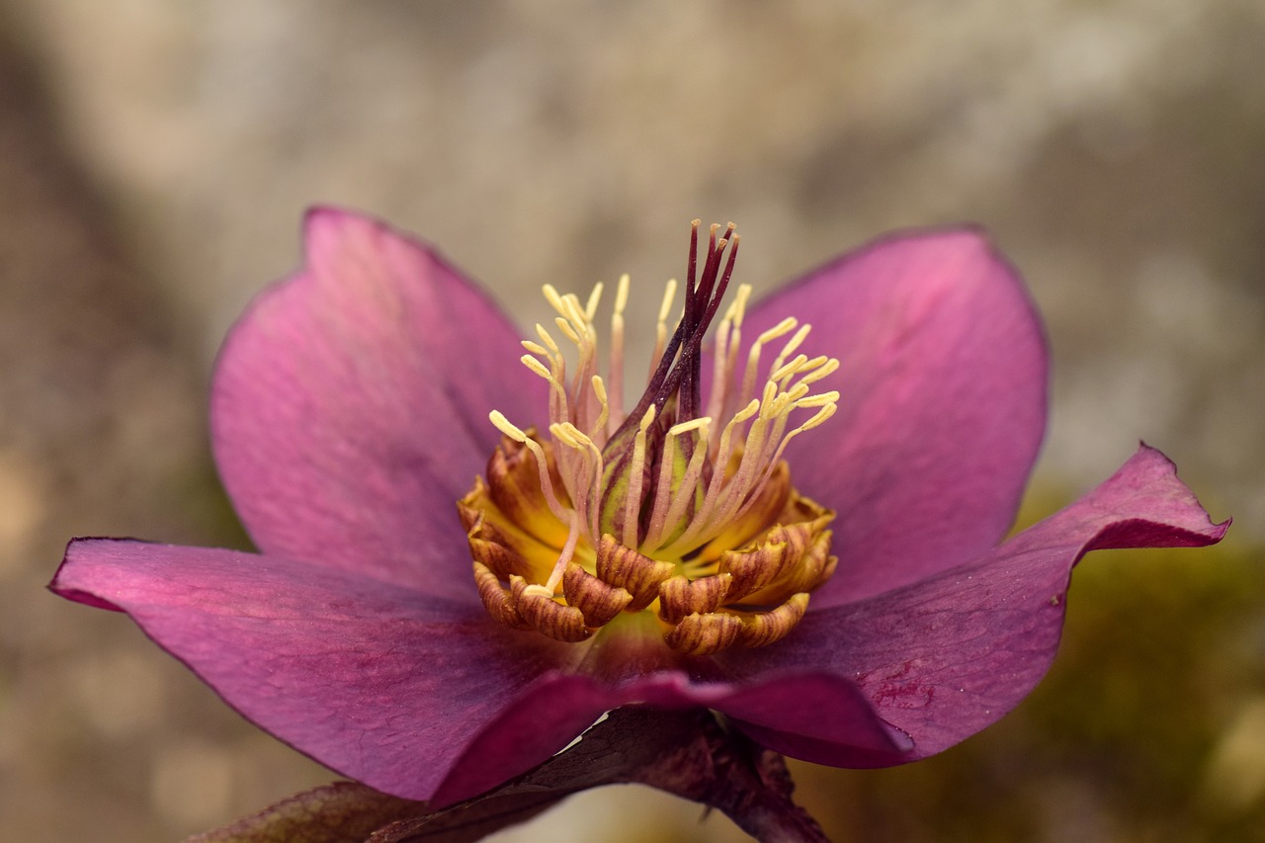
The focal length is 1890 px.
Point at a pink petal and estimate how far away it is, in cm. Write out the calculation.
Pixel: (321, 653)
Opposite edges: (63, 566), (496, 715)
Size in the image = sqrt((496 - 63)^2 + (715 - 566)^2) = 458 px
Actual size ≈ 2.2 cm
Depth = focal length * actual size / size in the image = 1890 * 2.2 / 458 = 9.1 cm
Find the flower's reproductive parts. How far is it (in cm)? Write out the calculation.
Pixel: (659, 478)
Opposite edges: (556, 638), (785, 319)
Size in the image = sqrt((785 - 556)^2 + (638 - 319)^2) = 393 px
Actual size ≈ 2.1 cm
Depth = focal length * actual size / size in the image = 1890 * 2.1 / 393 = 10.1 cm
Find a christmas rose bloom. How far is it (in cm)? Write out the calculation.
Pixel: (628, 521)
Opposite edges: (70, 547), (1177, 485)
Size in the image = sqrt((1177 - 70)^2 + (547 - 485)^2) = 1109 px
Actual size ≈ 6.0 cm
Depth = focal length * actual size / size in the image = 1890 * 6.0 / 1109 = 10.2 cm
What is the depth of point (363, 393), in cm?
11.4
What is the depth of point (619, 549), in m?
0.096
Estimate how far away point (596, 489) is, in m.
0.099
